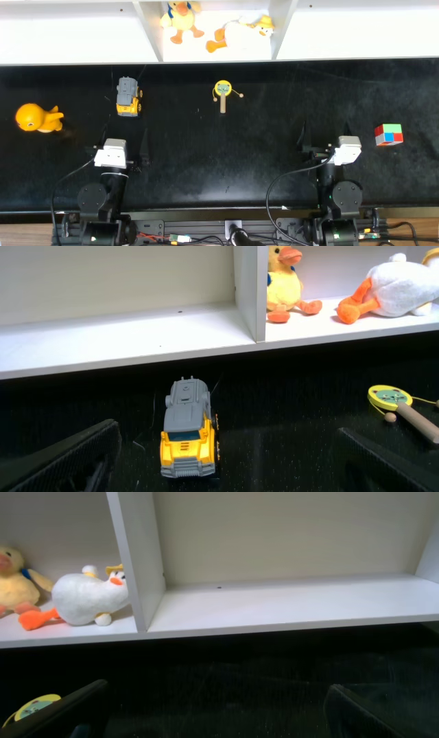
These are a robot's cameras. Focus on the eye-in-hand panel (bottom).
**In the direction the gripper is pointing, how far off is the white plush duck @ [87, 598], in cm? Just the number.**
21.3

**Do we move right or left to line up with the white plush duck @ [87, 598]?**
left

